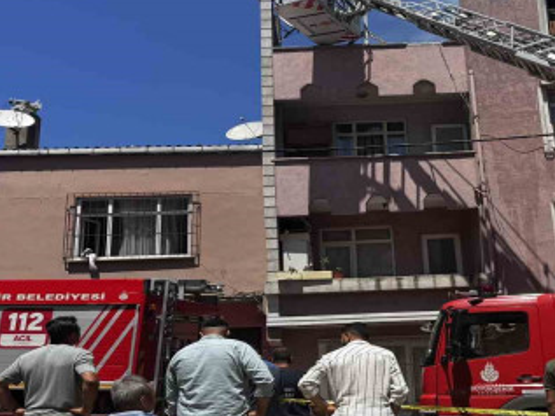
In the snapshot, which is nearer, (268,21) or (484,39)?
(484,39)

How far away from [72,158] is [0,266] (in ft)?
10.3

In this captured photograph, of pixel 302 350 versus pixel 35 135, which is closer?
pixel 302 350

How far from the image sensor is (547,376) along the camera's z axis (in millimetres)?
5359

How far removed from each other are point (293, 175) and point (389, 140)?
2.88m

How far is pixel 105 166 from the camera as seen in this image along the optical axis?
1837 cm

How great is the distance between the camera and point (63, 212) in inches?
710

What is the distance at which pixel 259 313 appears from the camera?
17.1m

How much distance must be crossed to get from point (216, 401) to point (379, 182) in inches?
469

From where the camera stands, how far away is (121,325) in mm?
10456

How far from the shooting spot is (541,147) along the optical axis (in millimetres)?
15940

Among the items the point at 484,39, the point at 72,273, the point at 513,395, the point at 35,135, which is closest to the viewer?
the point at 513,395

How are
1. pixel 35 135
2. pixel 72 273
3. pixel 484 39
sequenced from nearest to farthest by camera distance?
pixel 484 39, pixel 72 273, pixel 35 135

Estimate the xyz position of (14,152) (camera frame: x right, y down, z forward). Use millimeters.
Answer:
(-6525, -1386, 18648)

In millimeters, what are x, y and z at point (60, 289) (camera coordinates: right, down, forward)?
(-3136, 1203, 10707)

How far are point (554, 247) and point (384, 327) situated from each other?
442cm

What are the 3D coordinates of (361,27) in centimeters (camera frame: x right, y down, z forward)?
(220, -471, 1776)

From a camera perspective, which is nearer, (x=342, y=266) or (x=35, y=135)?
(x=342, y=266)

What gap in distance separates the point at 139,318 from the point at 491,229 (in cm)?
876

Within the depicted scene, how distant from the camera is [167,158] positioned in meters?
18.3

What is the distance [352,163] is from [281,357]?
31.0 ft

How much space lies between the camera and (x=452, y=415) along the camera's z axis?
8.68m

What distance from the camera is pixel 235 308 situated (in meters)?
17.3
